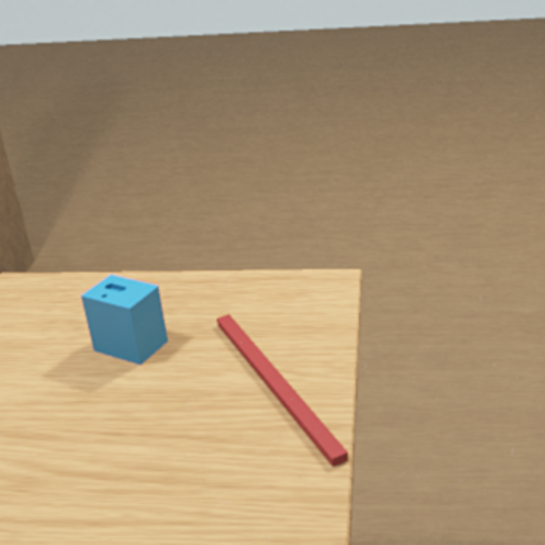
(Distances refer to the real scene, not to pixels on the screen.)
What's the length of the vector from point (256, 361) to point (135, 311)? 14 cm
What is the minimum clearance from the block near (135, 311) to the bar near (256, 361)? 6 cm
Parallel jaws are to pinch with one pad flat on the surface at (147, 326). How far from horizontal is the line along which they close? 0°
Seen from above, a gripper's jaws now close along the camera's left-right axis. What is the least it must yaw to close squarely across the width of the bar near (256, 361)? 23°
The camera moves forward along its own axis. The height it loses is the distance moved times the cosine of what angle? 61°
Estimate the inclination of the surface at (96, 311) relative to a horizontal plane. 90°
